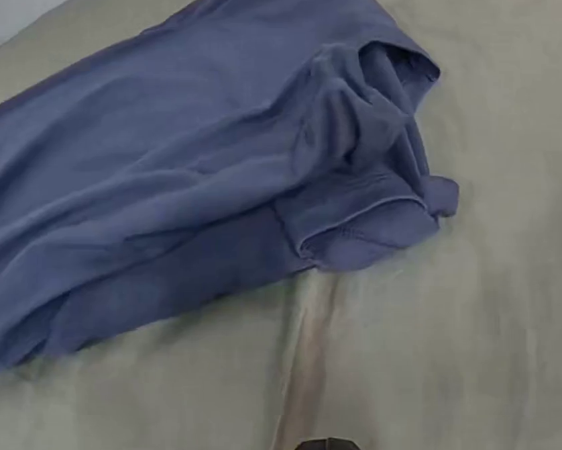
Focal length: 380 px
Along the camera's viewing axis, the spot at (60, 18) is 68.2 cm out.
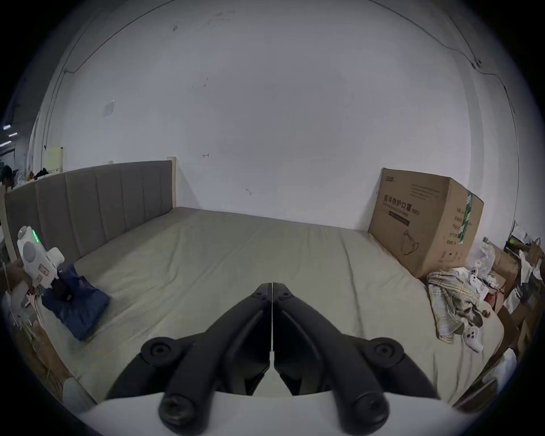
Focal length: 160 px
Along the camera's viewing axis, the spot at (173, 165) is 100.1 cm out.
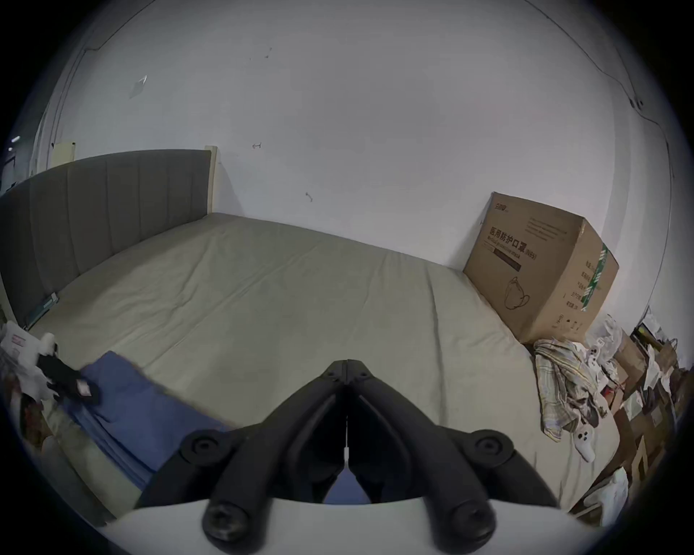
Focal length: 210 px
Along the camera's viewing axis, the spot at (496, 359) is 43.6 cm out.
